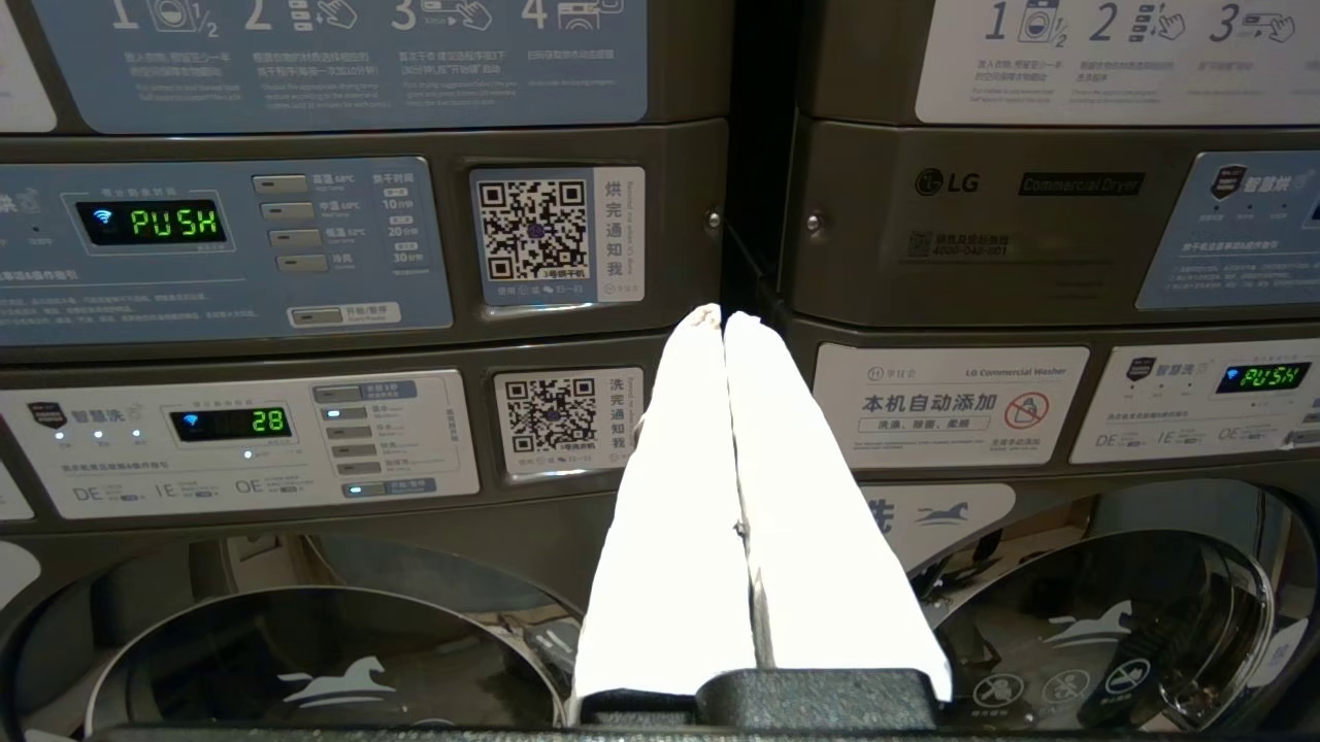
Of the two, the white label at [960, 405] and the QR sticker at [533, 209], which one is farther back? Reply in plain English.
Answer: Of the pair the white label at [960, 405] and the QR sticker at [533, 209], the one farther out is the white label.
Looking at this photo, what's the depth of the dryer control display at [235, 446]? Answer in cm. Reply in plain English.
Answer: The z-distance from the camera to the dryer control display at [235, 446] is 45.5 cm.
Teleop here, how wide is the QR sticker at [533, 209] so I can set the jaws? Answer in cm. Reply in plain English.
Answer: A gripper closing on the QR sticker at [533, 209] needs an opening of about 6.3 cm.
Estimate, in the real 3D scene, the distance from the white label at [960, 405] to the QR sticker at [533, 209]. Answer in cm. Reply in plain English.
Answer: The segment joining the white label at [960, 405] and the QR sticker at [533, 209] has a length of 33.0 cm.
